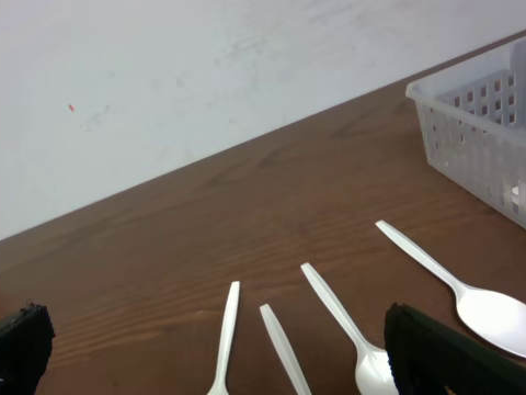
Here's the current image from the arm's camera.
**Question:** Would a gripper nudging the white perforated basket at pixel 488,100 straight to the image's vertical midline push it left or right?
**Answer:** Left

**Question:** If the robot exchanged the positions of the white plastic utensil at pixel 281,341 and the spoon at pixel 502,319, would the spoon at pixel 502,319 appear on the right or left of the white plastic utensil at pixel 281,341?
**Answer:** Left

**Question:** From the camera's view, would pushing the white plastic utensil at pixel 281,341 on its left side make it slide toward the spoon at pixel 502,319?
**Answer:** Yes

